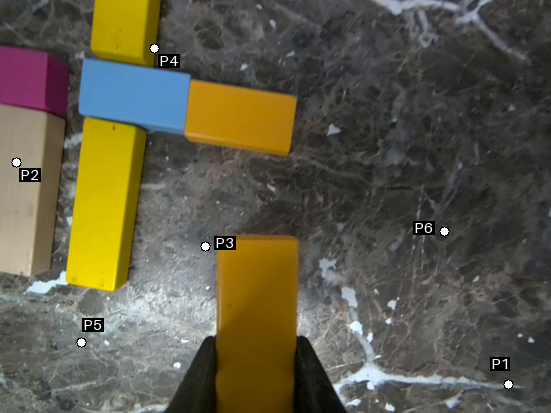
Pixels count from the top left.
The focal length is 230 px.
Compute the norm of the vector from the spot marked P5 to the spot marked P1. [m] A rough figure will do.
0.29m
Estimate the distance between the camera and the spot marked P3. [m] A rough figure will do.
0.14m
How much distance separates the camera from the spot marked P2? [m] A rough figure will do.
0.12m
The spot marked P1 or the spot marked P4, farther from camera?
the spot marked P1
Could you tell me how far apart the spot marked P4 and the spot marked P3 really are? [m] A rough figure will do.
0.12m
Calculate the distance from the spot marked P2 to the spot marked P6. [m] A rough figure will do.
0.26m
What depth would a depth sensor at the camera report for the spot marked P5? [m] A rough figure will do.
0.14m
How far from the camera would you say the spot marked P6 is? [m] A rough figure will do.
0.16m
